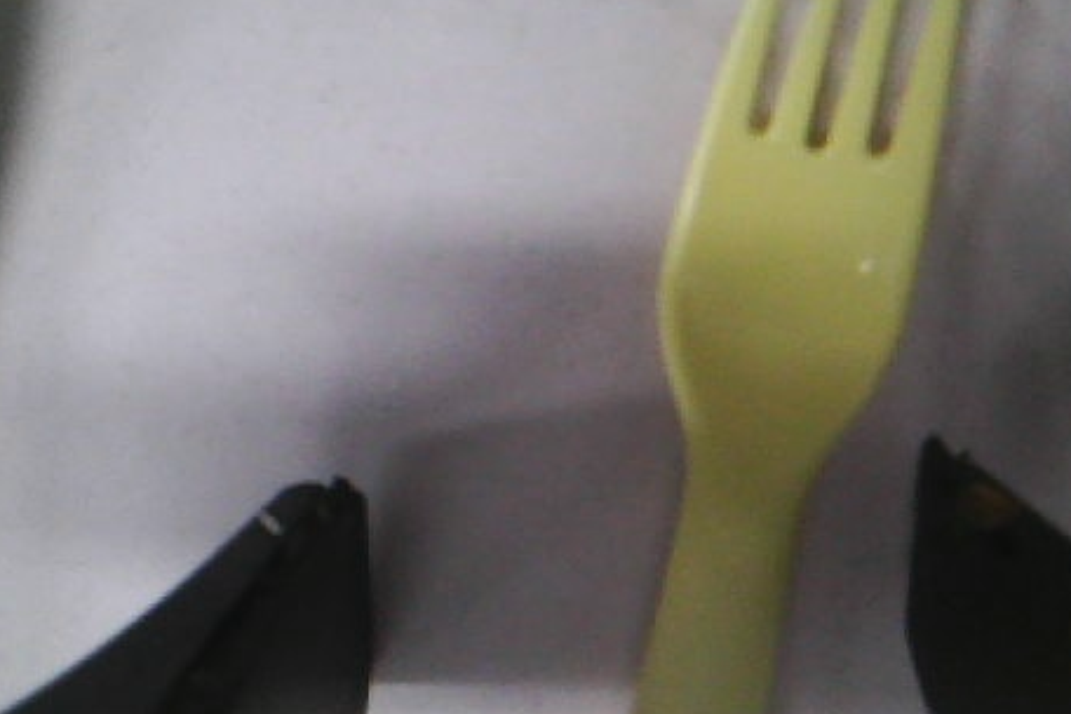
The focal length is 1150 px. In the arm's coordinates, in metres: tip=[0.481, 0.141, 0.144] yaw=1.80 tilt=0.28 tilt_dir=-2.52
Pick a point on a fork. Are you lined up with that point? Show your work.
Fork: pixel (792, 250)
Going straight down, the gripper lands at: (652, 515)
Error right in the picture ≈ 0.015 m
Error up in the picture ≈ 0.030 m
Picture right, in the arm's axes = (cos(yaw), sin(yaw)) = (cos(1.80), sin(1.80)) = (-0.227, 0.974)
Picture up, in the arm's axes = (-sin(yaw), cos(yaw)) = (-0.974, -0.227)
Move = error right × picture right + error up × picture up = 0.015 × (-0.227, 0.974) + 0.030 × (-0.974, -0.227) = (-0.033, 0.008) m
New position = tip + move = (0.481, 0.141) + (-0.033, 0.008) = (0.448, 0.149) m
Length of the move = √((-0.033)² + 0.008²) = 0.034 m
Lined up (within 0.02 m)? 0.034 ≥ 0.02, so no
